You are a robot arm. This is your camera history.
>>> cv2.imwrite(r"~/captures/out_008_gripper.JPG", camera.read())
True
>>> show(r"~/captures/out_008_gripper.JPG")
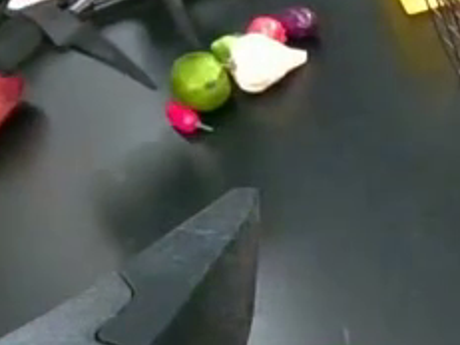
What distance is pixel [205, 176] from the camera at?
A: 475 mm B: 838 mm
A
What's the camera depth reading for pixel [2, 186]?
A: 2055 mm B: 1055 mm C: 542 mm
C
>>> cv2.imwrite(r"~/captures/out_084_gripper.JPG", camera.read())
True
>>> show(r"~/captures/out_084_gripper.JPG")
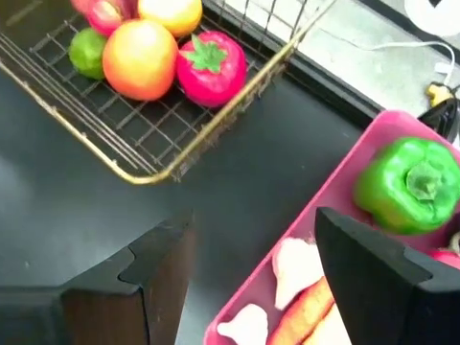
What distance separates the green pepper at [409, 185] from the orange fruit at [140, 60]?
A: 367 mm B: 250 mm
B
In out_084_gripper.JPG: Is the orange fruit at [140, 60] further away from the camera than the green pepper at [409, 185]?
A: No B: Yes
B
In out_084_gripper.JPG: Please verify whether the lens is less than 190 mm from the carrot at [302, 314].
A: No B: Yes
A
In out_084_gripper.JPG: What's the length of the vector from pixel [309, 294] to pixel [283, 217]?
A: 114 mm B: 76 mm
B
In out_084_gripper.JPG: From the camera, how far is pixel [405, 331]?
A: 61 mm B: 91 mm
A
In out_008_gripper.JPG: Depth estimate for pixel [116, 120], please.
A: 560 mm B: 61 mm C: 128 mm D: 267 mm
A
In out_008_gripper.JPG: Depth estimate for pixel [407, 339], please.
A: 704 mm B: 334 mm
B
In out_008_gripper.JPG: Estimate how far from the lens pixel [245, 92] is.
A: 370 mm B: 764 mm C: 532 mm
C
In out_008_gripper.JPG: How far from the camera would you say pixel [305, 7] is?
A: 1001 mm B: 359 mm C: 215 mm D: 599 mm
D
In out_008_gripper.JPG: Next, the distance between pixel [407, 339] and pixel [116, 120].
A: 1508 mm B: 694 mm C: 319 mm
C
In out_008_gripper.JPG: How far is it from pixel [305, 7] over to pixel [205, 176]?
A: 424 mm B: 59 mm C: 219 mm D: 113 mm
C
